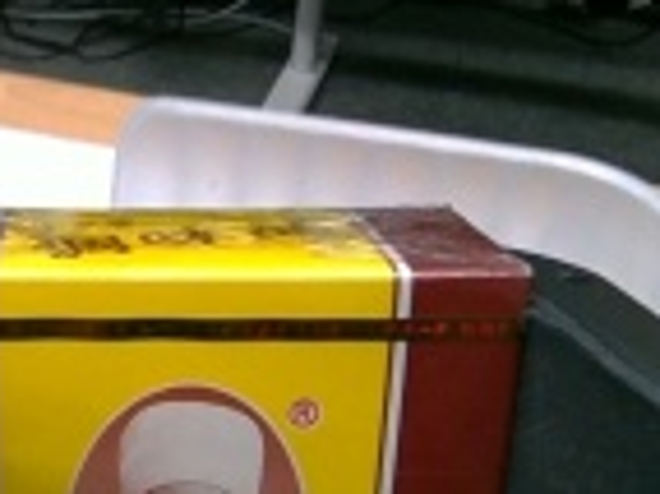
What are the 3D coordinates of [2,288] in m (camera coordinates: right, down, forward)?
(-0.026, 0.003, 0.078)

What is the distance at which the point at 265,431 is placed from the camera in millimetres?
86

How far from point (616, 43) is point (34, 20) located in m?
1.13

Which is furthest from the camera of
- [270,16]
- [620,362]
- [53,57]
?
[270,16]

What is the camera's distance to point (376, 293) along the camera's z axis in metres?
0.09

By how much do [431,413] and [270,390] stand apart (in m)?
0.01

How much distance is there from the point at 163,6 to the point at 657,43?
3.153ft

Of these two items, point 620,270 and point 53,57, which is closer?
point 620,270

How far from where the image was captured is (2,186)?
0.35 metres

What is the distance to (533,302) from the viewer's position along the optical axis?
91 millimetres

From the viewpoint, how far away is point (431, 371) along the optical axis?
0.290ft

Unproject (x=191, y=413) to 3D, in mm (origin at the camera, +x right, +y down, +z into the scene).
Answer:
(-12, 14, 84)

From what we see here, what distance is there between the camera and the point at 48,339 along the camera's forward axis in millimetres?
80

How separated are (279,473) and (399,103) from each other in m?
1.77

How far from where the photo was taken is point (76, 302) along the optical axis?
0.08 metres

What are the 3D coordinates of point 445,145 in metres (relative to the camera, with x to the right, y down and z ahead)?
(0.023, -0.022, 0.231)

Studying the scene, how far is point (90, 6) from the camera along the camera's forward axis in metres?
1.95

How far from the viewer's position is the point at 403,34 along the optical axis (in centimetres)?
203.6

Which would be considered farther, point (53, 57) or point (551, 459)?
point (53, 57)

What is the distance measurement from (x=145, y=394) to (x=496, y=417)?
0.03 metres

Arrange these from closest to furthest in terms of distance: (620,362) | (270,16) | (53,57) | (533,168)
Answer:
(620,362) → (533,168) → (53,57) → (270,16)

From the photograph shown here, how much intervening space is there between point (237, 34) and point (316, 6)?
23.2 cm

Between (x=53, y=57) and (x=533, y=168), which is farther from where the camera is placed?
(x=53, y=57)
